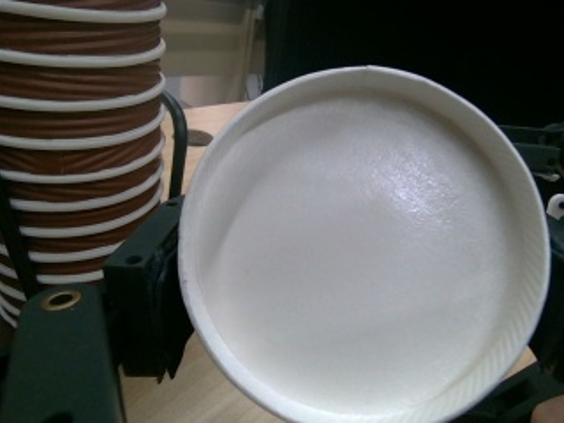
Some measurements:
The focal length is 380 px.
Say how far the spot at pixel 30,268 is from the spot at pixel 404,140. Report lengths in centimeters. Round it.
17 cm.
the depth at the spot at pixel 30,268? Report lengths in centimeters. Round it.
17 cm.
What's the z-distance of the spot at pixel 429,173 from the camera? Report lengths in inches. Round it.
3 in.
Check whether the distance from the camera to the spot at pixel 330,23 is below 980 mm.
No.
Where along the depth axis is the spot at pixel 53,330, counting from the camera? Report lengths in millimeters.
65 mm.
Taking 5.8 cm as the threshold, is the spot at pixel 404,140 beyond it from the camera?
Yes.
